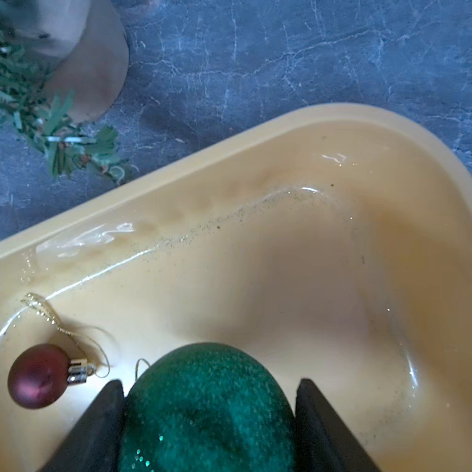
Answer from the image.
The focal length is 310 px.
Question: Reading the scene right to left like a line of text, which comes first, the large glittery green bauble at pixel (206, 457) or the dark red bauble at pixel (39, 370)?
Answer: The large glittery green bauble.

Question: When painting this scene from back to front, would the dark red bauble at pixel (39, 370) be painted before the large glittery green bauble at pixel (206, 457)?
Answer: Yes.

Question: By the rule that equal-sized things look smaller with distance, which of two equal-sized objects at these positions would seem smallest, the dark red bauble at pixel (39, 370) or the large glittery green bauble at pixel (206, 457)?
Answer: The dark red bauble.

